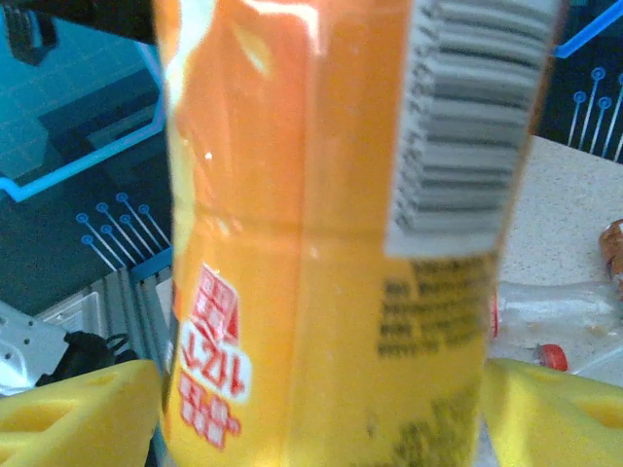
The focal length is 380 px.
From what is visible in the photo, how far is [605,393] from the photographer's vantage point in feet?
0.24

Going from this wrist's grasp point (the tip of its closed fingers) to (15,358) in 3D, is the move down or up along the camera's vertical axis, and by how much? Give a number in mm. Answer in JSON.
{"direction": "down", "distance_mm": 78}

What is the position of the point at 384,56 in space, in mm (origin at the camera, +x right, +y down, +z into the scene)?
(10, -24, 51)

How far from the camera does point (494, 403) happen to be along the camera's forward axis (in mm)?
87

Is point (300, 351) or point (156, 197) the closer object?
point (300, 351)

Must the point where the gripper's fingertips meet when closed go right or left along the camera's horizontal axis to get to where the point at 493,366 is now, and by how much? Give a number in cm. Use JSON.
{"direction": "right", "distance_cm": 4.0}

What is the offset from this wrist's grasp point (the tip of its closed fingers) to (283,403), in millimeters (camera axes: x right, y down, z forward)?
(-6, -7, -30)

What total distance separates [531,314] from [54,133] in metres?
0.69

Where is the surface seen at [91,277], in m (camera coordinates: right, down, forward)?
(-0.416, 0.076, 0.712)

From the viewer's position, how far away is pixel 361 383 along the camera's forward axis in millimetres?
62

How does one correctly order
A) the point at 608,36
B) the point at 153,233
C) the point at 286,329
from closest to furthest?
the point at 286,329 < the point at 608,36 < the point at 153,233

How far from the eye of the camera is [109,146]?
61.4 cm

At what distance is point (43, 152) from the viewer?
1.885 ft

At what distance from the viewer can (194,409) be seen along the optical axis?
0.07 meters

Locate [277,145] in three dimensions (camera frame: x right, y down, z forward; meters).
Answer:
(-0.005, -0.013, 0.055)

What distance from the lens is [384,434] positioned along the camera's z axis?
0.07 meters

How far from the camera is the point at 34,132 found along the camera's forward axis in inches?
21.95

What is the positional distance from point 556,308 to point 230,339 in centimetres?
42.3

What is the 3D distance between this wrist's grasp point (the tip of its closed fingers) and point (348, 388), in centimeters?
3.3

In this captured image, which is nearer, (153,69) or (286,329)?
(286,329)

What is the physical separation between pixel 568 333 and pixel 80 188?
2.340 feet

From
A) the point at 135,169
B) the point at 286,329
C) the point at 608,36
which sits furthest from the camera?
the point at 135,169

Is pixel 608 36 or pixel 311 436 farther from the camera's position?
pixel 608 36

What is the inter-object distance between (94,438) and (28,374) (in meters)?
0.38

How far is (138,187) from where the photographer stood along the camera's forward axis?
668mm
